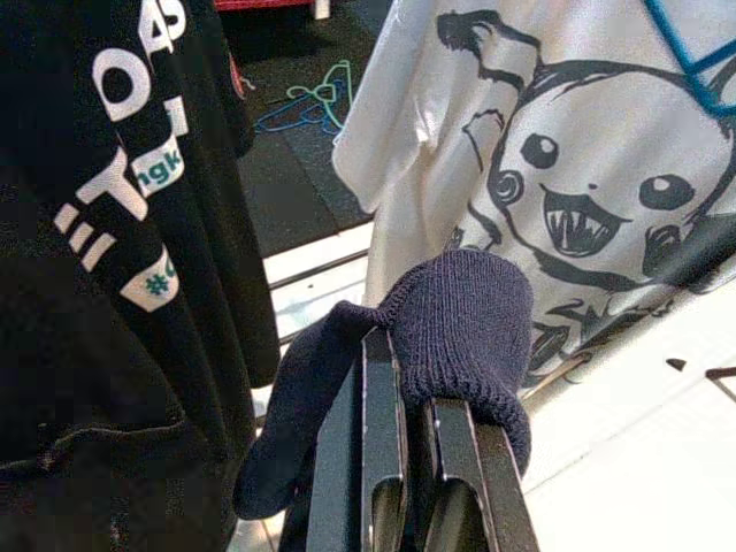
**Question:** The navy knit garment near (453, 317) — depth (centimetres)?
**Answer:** I'd say 8.7 cm.

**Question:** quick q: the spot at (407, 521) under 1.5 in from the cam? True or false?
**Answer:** False.

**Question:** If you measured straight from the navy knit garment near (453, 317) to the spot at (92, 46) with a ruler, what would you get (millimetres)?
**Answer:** 191 mm

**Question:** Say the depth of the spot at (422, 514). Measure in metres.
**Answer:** Somewhere near 0.064 m.

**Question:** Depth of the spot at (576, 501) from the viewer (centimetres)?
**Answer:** The depth is 84.9 cm.

